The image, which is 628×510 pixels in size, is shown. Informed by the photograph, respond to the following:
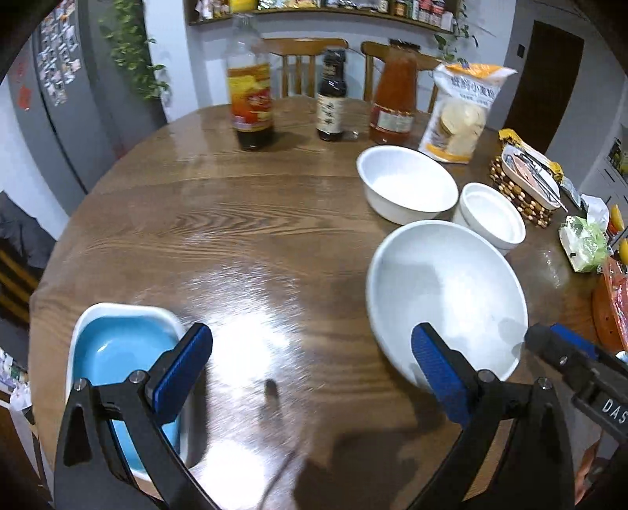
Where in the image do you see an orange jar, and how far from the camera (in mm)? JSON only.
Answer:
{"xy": [394, 102], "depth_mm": 293}

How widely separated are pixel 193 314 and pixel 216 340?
1.36 inches

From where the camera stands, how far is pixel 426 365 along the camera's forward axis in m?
0.091

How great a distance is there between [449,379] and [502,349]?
0.385 feet

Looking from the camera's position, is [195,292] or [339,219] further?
[339,219]

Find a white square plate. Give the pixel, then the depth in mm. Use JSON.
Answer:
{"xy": [129, 312], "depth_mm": 155}

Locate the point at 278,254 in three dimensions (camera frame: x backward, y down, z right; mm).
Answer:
(-234, -2, -36)

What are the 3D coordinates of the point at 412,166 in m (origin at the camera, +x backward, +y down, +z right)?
(-0.275, -0.115, 0.124)

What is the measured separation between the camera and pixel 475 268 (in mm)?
186

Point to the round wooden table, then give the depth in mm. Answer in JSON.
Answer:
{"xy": [243, 235], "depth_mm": 246}

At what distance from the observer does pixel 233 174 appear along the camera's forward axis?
12.13 inches

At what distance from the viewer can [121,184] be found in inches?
12.28

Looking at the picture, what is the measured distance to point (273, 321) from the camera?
19.4 cm

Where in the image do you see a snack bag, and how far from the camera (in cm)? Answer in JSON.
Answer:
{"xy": [463, 114], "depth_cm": 27.3}

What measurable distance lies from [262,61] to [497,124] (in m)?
3.627

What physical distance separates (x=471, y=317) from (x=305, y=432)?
173mm

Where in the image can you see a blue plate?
[113,349]

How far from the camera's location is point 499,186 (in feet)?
1.042

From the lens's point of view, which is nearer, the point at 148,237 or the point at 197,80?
the point at 148,237

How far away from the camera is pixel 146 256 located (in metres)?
0.227

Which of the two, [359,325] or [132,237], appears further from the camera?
[132,237]

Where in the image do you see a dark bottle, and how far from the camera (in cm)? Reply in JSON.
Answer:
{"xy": [331, 106], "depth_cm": 31.0}

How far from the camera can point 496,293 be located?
6.60 inches
